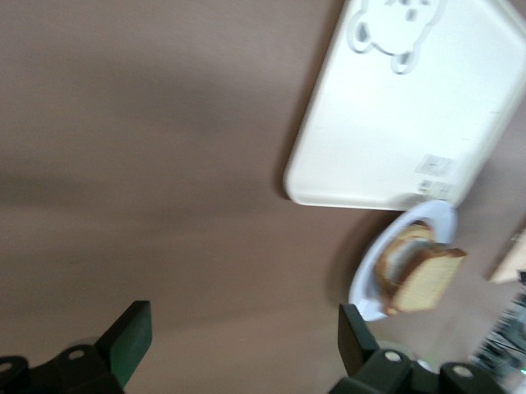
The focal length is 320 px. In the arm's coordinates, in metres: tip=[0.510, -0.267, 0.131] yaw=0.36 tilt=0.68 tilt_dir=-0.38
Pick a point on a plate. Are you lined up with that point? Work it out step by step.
Plate: pixel (367, 289)
Where the gripper would land, going straight down: (168, 205)
Offset right in the image: about 0.264 m
Offset up in the image: about -0.228 m
Image right, in the arm's axes = (cos(yaw), sin(yaw)) = (cos(0.36), sin(0.36)) = (0.936, 0.352)
Image up, in the arm's axes = (-sin(yaw), cos(yaw)) = (-0.352, 0.936)
Move = offset right * image right + offset up * image up = 0.264 * (0.936, 0.352) + (-0.228) * (-0.352, 0.936) = (0.327, -0.120) m
Goal = tip + move = (0.510, -0.267) + (0.327, -0.120) = (0.837, -0.387) m
Distance to move = sqrt(0.327^2 + (-0.120)^2) = 0.348 m
Lined up (within 0.02 m)? 0.348 >= 0.02, so no
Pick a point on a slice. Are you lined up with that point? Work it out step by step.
Slice: pixel (423, 283)
Where the gripper would land, going straight down: (168, 205)
Offset right in the image: about 0.321 m
Offset up in the image: about -0.204 m
Image right, in the arm's axes = (cos(yaw), sin(yaw)) = (cos(0.36), sin(0.36)) = (0.936, 0.352)
Image up, in the arm's axes = (-sin(yaw), cos(yaw)) = (-0.352, 0.936)
Move = offset right * image right + offset up * image up = 0.321 * (0.936, 0.352) + (-0.204) * (-0.352, 0.936) = (0.372, -0.078) m
Goal = tip + move = (0.510, -0.267) + (0.372, -0.078) = (0.882, -0.345) m
Distance to move = sqrt(0.372^2 + (-0.078)^2) = 0.380 m
Lined up (within 0.02 m)? 0.380 >= 0.02, so no
